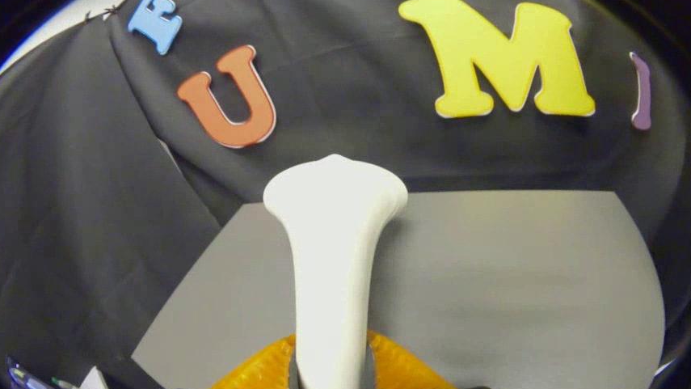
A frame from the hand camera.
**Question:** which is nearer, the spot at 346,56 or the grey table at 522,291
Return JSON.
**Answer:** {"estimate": "grey table at 522,291"}

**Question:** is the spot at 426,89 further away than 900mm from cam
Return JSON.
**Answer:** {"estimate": false}

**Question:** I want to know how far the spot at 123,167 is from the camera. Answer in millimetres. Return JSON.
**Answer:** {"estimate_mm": 538}

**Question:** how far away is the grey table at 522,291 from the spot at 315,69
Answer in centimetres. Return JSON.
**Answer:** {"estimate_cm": 55}

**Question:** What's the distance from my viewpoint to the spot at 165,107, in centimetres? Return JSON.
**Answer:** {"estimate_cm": 60}

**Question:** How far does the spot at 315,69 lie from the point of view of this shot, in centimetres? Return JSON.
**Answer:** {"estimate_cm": 49}

